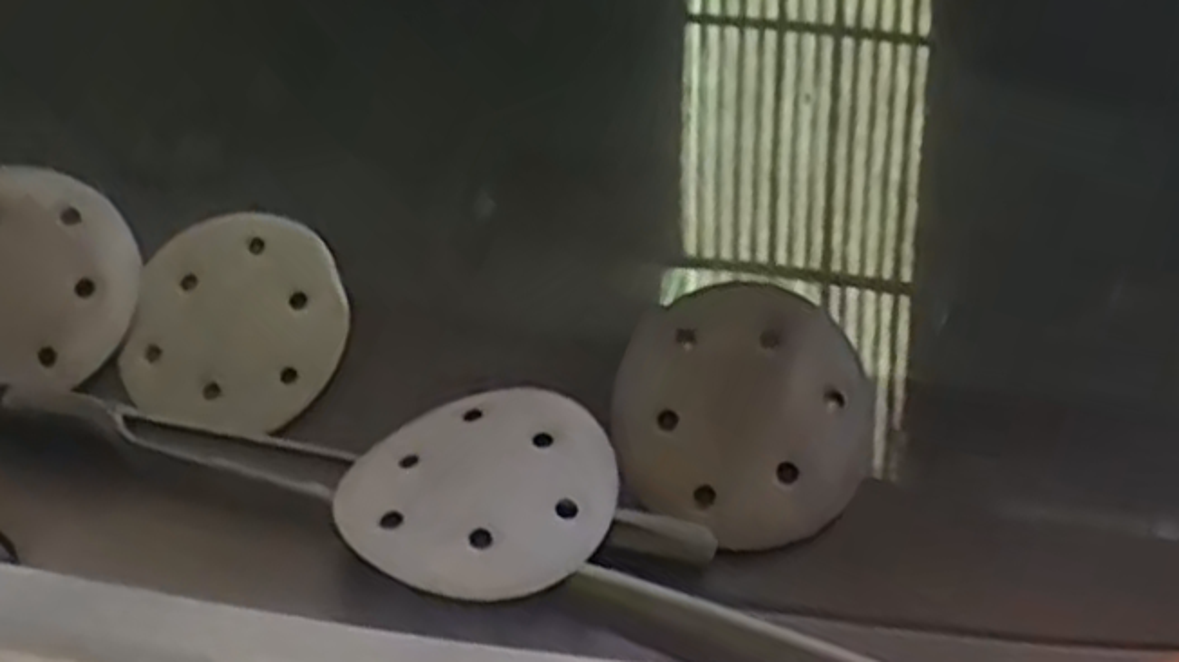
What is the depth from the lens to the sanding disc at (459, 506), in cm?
52.8
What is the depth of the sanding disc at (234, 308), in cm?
60.4
